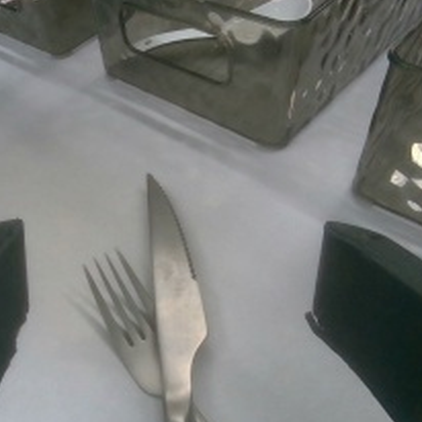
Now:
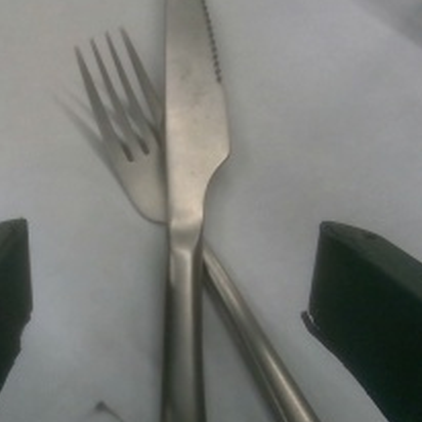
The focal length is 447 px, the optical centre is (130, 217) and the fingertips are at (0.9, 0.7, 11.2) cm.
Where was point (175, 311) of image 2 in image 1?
out of view
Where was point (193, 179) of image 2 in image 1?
[181, 357]
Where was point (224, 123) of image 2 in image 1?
[201, 310]
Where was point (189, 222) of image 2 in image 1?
[181, 393]
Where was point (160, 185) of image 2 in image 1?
[156, 364]
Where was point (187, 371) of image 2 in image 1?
out of view
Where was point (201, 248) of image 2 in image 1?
[193, 415]
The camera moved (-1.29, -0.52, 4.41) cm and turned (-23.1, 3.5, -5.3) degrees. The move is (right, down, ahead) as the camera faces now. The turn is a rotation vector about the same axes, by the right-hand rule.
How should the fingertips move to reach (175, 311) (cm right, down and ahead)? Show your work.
Same point in image 1: out of view, so can't triangulate
Estimated depth ≈ 13.5 cm
Right of the camera = (x - centre x) × depth / focal length = (175 - 130) × 13.5 / 447 = 1.4 cm
Down from the camera = (y - centre y) × depth / focal length = (311 - 217) × 13.5 / 447 = 2.8 cm
From the fingertips = (right, down, depth) - fingertips = (1.4, 2.8, 13.5) - (0.9, 0.7, 11.2) = (0.5, 2.1, 2.3) cm
Would closing now pinch that exact spot? no
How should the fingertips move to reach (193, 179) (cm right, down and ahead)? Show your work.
Same point in image 1: (181, 357)
Lens distortion: small
Corrected for the turn = (181, 357) rotated by (23.1, -3.5, 5.3) degrees = (147, 175)
Disparity in x = 147 - 193 = -46 px
Pixels from centre = 147 - 130 = 17 px
Depth = (focal length × move right - pixels from centre × move ahead) / disparity = (447 × (-1.29) - 17 × 4.41) / (-46) = (-576.63 - 74.97) / (-46) = -651.6 / (-46) = 14.2 cm
Right of the camera = (x - centre x) × depth / focal length = (193 - 130) × 14.2 / 447 = 2.0 cm
Down from the camera = (y - centre y) × depth / focal length = (179 - 217) × 14.2 / 447 = -1.2 cm
From the fingertips = (right, down, depth) - fingertips = (2.0, -1.2, 14.2) - (0.9, 0.7, 11.2) = (1.1, -1.9, 3.0) cm
Would closing now pinch that exact spot? no
